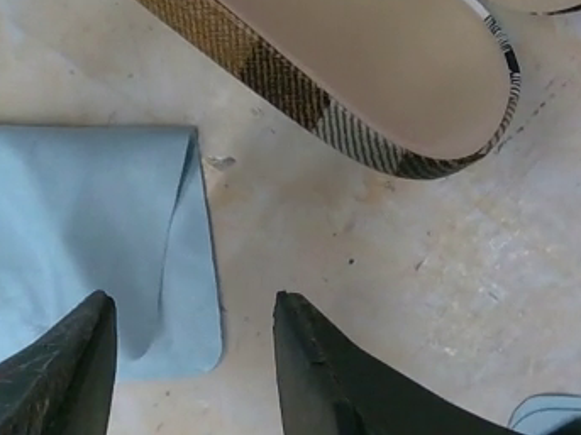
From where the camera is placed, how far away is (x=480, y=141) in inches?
4.95

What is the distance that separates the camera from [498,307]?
17.3cm

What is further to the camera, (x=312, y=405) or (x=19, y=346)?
(x=19, y=346)

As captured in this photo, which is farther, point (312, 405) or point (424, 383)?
point (424, 383)

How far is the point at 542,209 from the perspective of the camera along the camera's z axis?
167 millimetres

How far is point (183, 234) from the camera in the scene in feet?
0.578

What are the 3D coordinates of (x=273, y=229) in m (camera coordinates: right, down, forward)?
(-0.005, 0.003, 0.174)

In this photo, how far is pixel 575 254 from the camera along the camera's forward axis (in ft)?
0.555

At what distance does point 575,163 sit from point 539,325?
4.1cm

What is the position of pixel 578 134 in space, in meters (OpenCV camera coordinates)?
(0.067, -0.020, 0.163)

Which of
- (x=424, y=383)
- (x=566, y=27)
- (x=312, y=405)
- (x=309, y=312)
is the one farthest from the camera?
(x=424, y=383)

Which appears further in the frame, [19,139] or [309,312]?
[19,139]

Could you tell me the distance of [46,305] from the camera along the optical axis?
0.604 ft

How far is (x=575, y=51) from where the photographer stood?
0.160 metres

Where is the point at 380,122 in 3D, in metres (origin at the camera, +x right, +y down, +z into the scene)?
(0.015, -0.016, 0.115)

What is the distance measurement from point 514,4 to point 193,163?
8.5 cm

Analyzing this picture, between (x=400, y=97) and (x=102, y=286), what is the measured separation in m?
0.102

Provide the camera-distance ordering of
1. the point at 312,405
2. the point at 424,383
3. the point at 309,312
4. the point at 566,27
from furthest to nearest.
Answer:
the point at 424,383, the point at 566,27, the point at 309,312, the point at 312,405

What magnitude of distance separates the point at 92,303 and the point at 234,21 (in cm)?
6.2

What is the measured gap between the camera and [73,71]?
17.0 centimetres

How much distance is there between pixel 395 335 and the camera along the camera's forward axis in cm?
17.7

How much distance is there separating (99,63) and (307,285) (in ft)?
0.262

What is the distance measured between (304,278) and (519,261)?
0.174 feet
